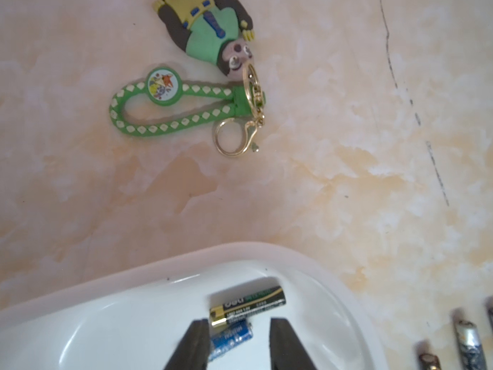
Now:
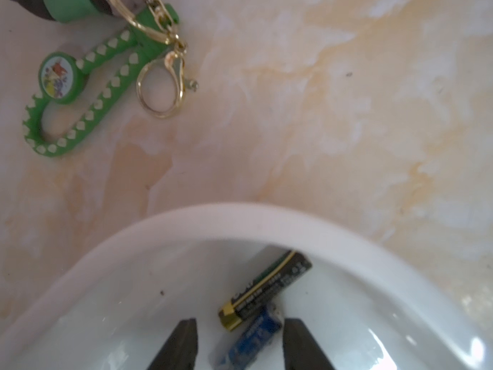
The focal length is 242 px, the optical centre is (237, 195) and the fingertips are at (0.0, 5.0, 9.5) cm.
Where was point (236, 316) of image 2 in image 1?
[223, 319]
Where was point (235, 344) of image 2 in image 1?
[212, 337]
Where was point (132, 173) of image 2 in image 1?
[182, 179]
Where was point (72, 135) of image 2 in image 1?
[153, 129]
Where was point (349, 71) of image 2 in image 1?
[347, 194]
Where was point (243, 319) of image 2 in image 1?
[228, 323]
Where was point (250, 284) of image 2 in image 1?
[241, 300]
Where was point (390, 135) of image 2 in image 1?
[354, 243]
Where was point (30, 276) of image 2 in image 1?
[45, 213]
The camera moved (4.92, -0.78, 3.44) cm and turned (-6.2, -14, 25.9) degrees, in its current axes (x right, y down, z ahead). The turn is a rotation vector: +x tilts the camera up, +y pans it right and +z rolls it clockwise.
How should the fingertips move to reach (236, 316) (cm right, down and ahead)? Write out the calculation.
In image 1: (223, 319)
Lens distortion: small
Without the rotation = (223, 319) rotated by (6.2, 14, -25.9) degrees = (330, 273)
Parallax in x = 330 − 236 = 94 px
Pixels from centre = 330 − 237 = 93 px
Depth = (focal length × move right − pixels from centre × move ahead) ÷ parallax = (242 × 4.92 − 93 × 3.44) ÷ 94 = (1190.64 − 319.92) ÷ 94 = 870.72 ÷ 94 = 9.3 cm
Right of the camera ≈ 0.0 cm
Down from the camera ≈ 4.3 cm
From the fingertips = (right, down, depth) − fingertips = (0.0, 4.3, 9.3) − (0.0, 5.0, 9.5) = (0.0, -0.7, -0.2) cm
Between the fingers? yes
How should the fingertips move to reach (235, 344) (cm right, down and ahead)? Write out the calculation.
In image 1: (212, 337)
Lens distortion: small
Without the rotation = (212, 337) rotated by (6.2, 14, -25.9) degrees = (327, 292)
Parallax in x = 327 − 235 = 92 px
Pixels from centre = 327 − 237 = 90 px
Depth = (focal length × move right − pixels from centre × move ahead) ÷ parallax = (242 × 4.92 − 90 × 3.44) ÷ 92 = (1190.64 − 309.6) ÷ 92 = 881.04 ÷ 92 = 9.6 cm
Right of the camera ≈ -0.1 cm
Down from the camera ≈ 5.5 cm
From the fingertips = (right, down, depth) − fingertips = (-0.1, 5.5, 9.6) − (0.0, 5.0, 9.5) = (-0.1, 0.5, 0.1) cm
Between the fingers? yes
